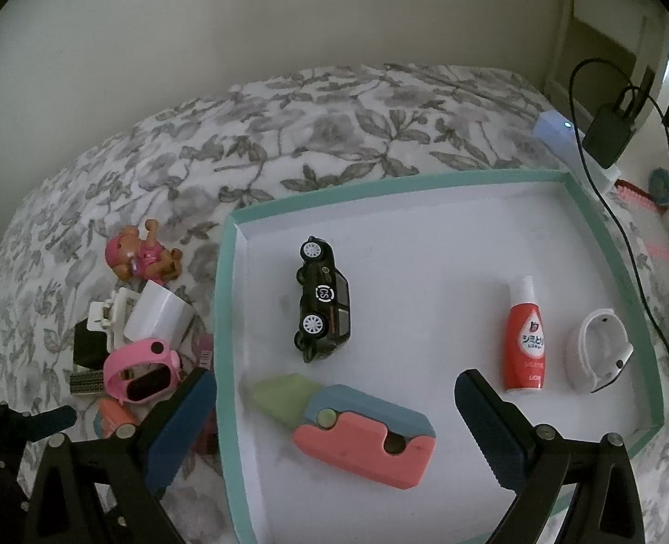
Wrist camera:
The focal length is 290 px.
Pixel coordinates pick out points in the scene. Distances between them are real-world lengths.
<question>Distance, the spot at [386, 365] to the spot at [300, 118]? Round it. Spell it out.</question>
<answer>eleven inches</answer>
<question>How much farther than the spot at [331, 183] is the spot at [192, 140] from the camera? Round it. Spell it out.</question>
<answer>three inches</answer>
<question>Depth check: is the spot at [511, 216] in front of the spot at [386, 365] from the camera's point of view? Reply YES or NO.</question>
<answer>NO</answer>
